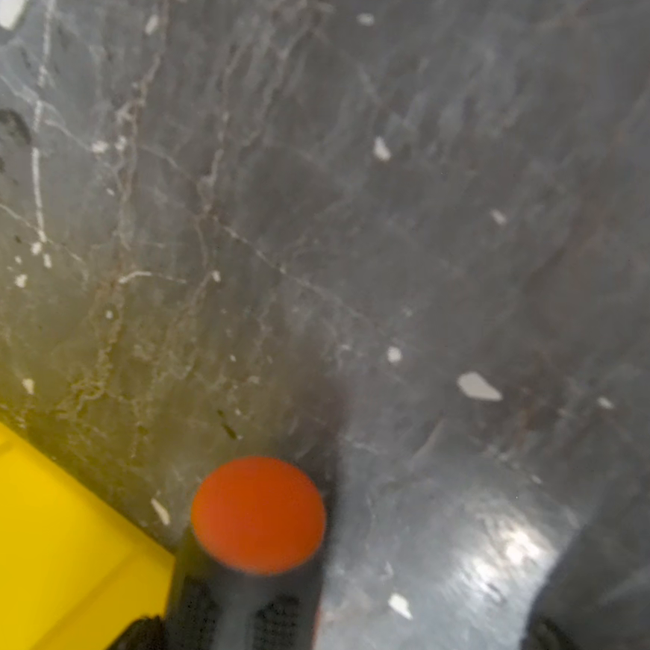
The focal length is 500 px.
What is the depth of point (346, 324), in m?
0.086
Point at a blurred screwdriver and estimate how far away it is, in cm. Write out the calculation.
Position in the image: (236, 629)
Edge pixels: (165, 621), (313, 643)
Apparent size = √((313 − 165)² + (643 − 621)²) = 150 px
Actual size ≈ 2.5 cm
Distance = focal length × actual size ÷ apparent size = 500 × 2.5 ÷ 150 = 8.3 cm
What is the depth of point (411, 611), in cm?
10.3
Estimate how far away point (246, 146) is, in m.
0.082
